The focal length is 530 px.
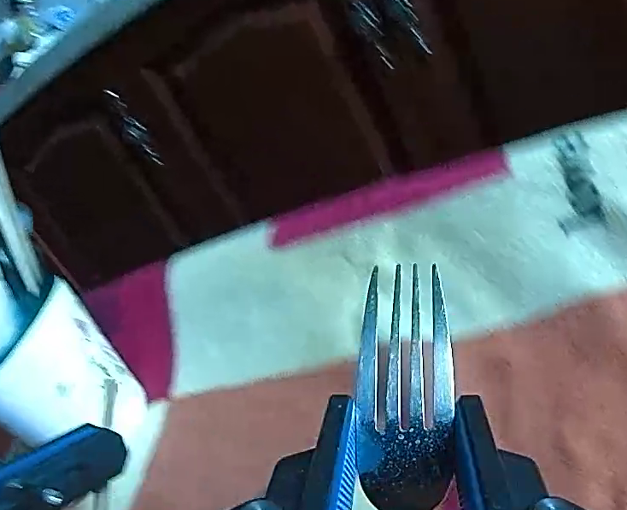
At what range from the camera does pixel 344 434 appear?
10.4 centimetres

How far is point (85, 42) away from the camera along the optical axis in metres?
0.702

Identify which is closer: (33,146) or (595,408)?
(595,408)

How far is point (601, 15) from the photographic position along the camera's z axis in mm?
553

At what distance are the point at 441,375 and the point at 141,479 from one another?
0.280 meters

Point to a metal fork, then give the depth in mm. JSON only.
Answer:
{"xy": [406, 456], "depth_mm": 108}

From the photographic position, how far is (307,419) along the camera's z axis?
28.9 centimetres

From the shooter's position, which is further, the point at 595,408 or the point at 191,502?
the point at 191,502

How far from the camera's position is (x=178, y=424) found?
0.345m

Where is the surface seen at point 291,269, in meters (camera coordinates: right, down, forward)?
(-0.014, 0.009, 0.346)

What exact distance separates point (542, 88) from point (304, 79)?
0.325m

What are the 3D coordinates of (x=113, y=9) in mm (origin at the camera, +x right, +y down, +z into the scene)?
(-298, -349, 662)

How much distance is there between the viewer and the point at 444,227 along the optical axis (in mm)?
299

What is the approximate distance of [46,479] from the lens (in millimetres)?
146

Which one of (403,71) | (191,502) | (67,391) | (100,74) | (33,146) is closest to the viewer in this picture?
(191,502)

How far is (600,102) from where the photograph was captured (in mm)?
627

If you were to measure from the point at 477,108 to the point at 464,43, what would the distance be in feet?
0.313

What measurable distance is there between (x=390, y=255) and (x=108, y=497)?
25.6cm
